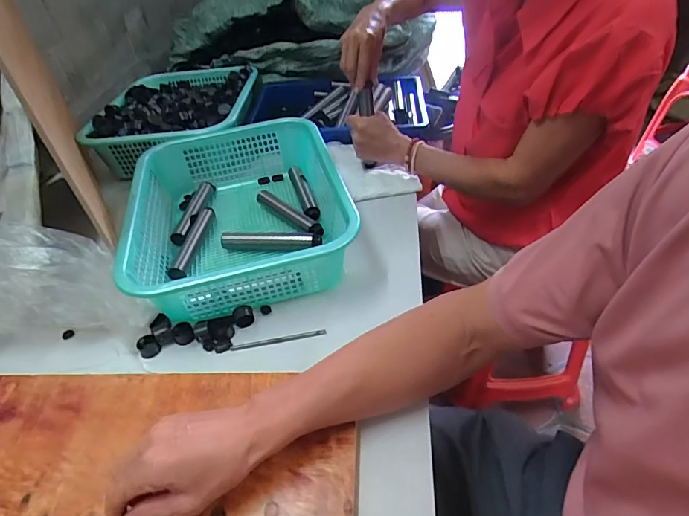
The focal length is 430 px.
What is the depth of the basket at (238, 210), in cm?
63.9
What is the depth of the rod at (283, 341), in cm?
53.4
